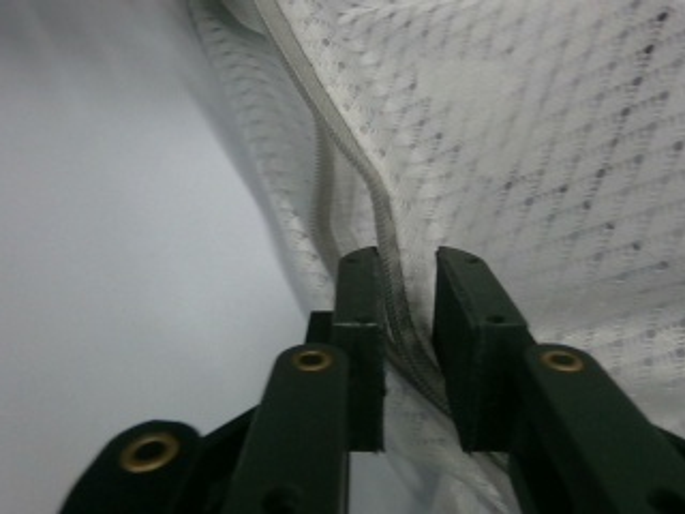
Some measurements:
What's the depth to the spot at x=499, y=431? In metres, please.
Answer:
0.075 metres.
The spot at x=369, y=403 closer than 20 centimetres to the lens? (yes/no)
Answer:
Yes.
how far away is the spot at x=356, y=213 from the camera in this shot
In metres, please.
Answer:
Roughly 0.127 metres from the viewpoint.
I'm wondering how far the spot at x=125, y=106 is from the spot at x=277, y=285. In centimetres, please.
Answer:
approx 7.7 centimetres
